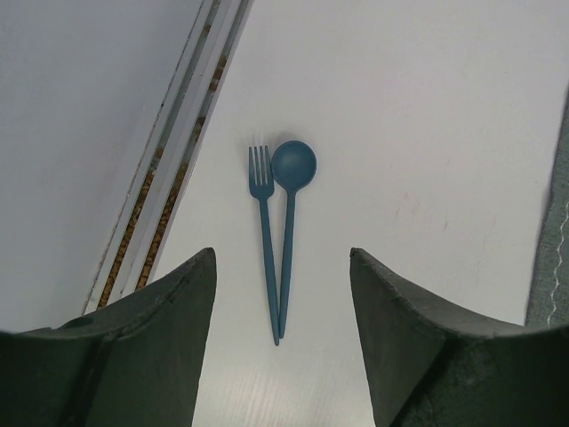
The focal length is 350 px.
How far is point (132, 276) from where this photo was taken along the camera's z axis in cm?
33.3

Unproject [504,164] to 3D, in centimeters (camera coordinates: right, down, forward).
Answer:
(21.8, -5.0, 34.4)

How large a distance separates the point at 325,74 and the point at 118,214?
26.0cm

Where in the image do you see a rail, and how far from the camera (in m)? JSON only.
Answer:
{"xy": [173, 169], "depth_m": 0.354}

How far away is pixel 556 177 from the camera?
345 mm

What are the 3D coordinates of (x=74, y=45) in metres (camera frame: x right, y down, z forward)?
(-0.204, -0.161, 0.328)

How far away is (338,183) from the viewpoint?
1.092 ft

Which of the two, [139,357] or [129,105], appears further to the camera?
[129,105]

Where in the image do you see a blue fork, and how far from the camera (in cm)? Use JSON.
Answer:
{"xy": [262, 222], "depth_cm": 31.8}

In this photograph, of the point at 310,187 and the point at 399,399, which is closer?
the point at 399,399

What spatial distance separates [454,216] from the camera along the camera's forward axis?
0.335m

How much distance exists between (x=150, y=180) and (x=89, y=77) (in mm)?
111

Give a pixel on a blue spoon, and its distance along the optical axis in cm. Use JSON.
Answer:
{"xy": [290, 205], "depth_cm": 32.0}

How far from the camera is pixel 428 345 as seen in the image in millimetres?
68

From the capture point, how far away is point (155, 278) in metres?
0.314

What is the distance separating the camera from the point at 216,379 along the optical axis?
1.001 ft

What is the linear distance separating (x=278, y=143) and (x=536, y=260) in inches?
10.83

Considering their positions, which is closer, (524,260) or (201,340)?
(201,340)

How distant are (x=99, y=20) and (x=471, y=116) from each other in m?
0.385

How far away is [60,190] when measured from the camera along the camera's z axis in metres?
0.303
